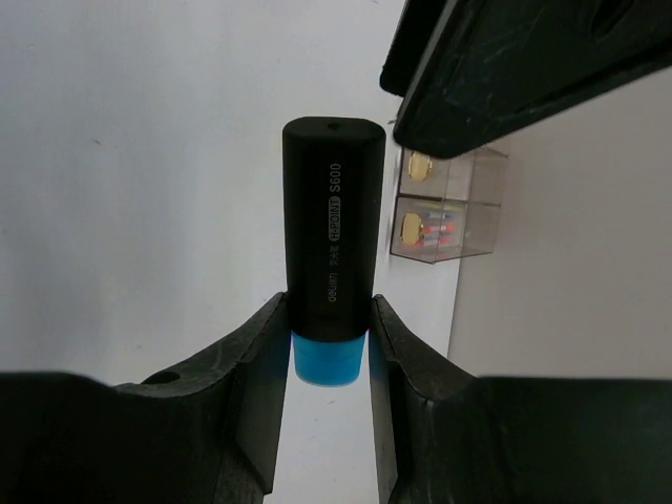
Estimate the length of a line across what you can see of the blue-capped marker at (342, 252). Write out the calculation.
Actual span ≈ 2.5 cm
Edge pixels: (286, 252), (375, 252)
Span in pixels = 375 - 286 = 89 px
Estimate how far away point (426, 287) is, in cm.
64.8
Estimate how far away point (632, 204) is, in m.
0.562
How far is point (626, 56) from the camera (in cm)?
7.1
